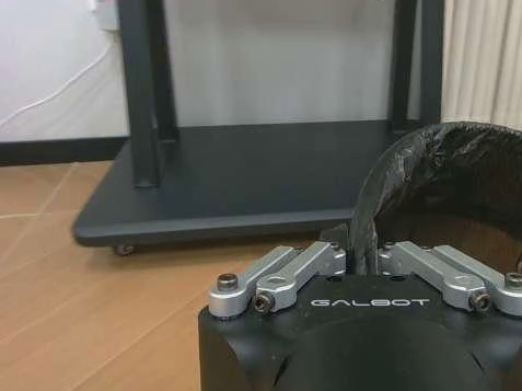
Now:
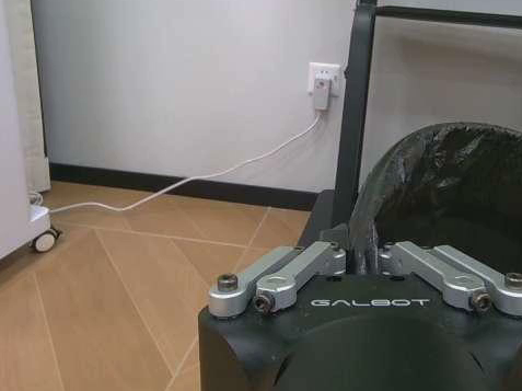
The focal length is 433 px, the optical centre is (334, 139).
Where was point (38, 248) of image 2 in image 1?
out of view
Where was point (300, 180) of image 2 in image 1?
[107, 123]
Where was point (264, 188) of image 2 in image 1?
[61, 141]
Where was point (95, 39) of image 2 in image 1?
out of view
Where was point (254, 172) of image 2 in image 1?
[42, 122]
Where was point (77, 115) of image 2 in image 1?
out of view
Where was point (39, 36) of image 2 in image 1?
out of view
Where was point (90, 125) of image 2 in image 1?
out of view
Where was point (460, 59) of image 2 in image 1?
out of view
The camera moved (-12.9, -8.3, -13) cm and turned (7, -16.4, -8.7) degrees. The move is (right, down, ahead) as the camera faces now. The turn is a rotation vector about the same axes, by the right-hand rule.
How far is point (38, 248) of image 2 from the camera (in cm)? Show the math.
Same point in image 1: out of view, so can't triangulate
Depth by eye: about 94.9 cm
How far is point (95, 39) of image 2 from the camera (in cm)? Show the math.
Same point in image 1: out of view, so can't triangulate
Depth by eye: about 120.3 cm
